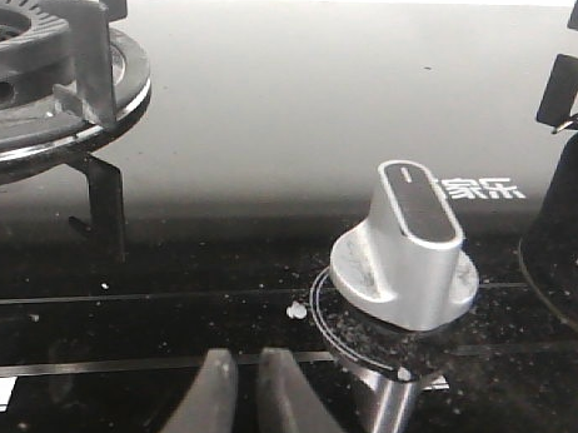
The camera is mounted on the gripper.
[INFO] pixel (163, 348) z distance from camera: 17.5 centimetres
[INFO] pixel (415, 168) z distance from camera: 18.8 centimetres
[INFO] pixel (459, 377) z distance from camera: 17.5 centimetres
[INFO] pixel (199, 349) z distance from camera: 17.5 centimetres
